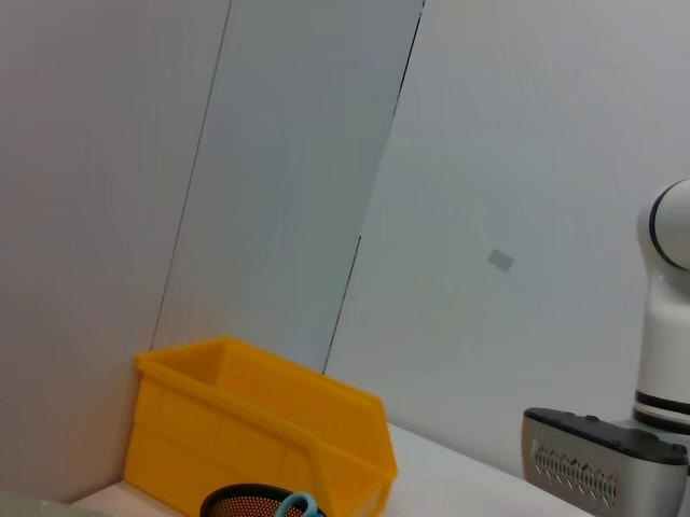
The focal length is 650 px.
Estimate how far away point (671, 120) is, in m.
0.801
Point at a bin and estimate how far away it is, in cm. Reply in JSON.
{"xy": [260, 442], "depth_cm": 52.1}
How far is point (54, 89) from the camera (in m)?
0.416
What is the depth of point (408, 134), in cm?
91.2
